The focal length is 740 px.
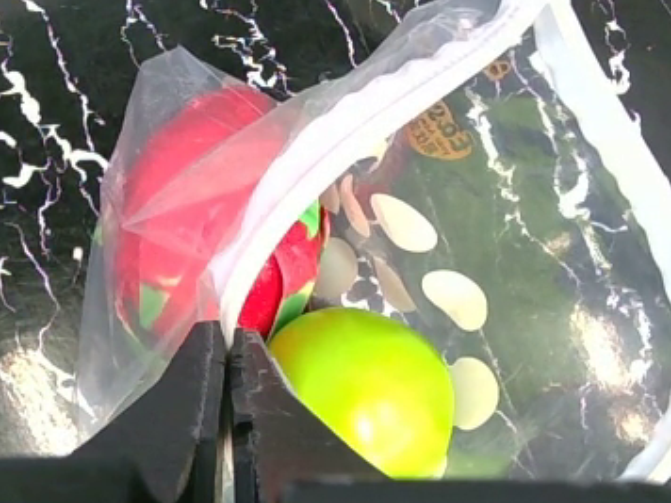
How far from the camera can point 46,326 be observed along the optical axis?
1.167ft

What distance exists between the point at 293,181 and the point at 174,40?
10.40 inches

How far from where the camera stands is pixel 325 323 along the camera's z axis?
0.286 meters

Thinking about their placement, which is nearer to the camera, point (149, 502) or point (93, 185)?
point (149, 502)

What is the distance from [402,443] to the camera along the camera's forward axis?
0.274 meters

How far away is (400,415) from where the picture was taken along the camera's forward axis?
0.274m

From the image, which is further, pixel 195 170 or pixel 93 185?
pixel 93 185

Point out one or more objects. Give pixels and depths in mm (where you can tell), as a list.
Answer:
- zipper strip (643,189)
- red fruit (191,196): 285 mm
- green fruit (379,387): 273 mm

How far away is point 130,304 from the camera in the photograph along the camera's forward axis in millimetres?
297

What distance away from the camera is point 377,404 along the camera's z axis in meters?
0.271

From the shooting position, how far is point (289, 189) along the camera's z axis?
5.33 inches

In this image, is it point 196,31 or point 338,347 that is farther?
point 196,31

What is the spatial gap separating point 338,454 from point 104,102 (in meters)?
0.314

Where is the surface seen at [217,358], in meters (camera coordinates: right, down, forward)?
(-0.021, 0.019, 0.127)

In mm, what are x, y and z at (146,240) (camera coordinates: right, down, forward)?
(-76, -4, 288)

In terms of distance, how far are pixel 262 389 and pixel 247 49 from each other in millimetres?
297

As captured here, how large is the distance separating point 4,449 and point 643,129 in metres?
0.382

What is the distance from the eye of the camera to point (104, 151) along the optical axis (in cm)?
36.2
